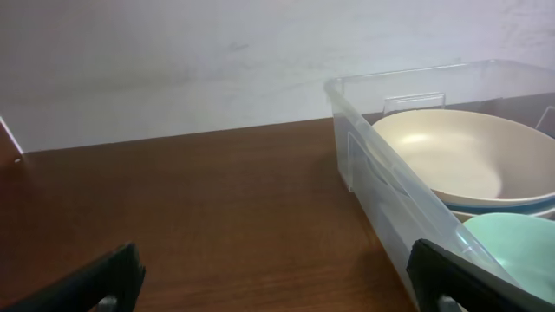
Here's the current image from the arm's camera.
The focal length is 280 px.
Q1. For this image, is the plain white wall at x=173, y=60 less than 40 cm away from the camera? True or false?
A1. false

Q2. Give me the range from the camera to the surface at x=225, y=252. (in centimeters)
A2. Roughly 32 cm.

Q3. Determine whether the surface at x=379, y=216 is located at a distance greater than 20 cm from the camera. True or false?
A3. true

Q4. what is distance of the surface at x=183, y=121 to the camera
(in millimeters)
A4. Depth: 615 mm.

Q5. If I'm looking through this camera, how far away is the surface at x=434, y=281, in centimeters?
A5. That's 8 cm.

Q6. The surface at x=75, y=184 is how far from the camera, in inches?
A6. 19 in.

